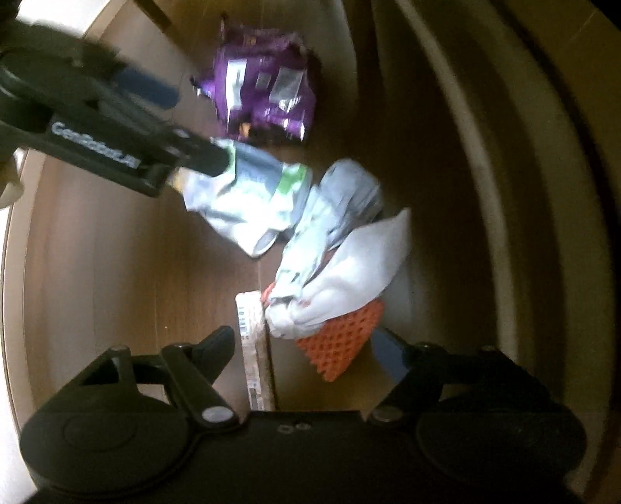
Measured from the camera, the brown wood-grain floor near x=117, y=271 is 0.348 metres away.
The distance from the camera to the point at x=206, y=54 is 0.368 metres.
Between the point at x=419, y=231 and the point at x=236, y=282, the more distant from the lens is the point at x=236, y=282.
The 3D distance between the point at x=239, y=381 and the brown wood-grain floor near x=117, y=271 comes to 0.238 metres.
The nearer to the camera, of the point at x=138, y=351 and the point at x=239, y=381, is the point at x=239, y=381.
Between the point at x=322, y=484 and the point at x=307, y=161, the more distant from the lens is the point at x=307, y=161.
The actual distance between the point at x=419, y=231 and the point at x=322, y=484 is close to 0.254 metres.
